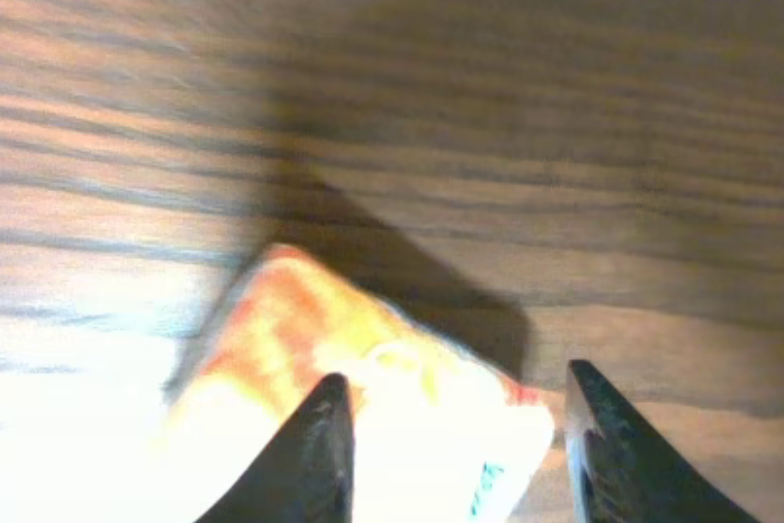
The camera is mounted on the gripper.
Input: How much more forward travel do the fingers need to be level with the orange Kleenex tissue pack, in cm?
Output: ~2.8 centimetres
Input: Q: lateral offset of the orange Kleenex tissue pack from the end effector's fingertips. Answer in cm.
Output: right by 0.2 centimetres
